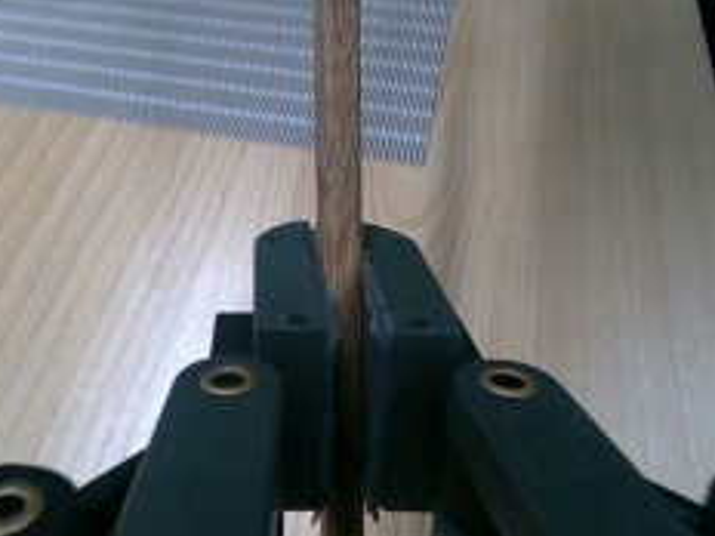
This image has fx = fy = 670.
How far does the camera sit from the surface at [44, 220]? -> 19.6 cm
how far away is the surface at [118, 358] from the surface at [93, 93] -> 11.0 cm
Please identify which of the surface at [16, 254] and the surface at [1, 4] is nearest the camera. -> The surface at [16, 254]
